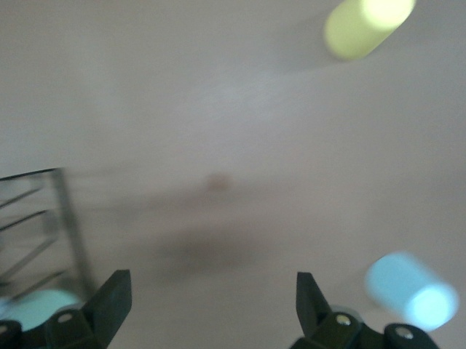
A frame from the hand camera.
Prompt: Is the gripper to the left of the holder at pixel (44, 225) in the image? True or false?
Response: False.

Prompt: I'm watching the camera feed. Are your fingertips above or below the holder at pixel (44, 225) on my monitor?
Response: Below.

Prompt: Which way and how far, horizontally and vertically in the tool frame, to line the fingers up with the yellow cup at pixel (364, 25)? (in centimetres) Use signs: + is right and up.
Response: [15.4, 20.6]

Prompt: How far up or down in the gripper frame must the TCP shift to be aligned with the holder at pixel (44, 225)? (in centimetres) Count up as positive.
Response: -3.4

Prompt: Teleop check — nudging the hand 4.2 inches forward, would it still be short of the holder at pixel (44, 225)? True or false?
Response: True.

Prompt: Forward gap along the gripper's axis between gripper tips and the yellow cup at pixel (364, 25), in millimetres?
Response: 166

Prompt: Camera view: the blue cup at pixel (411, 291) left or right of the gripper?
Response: right

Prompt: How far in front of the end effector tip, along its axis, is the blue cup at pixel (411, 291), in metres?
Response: 0.169

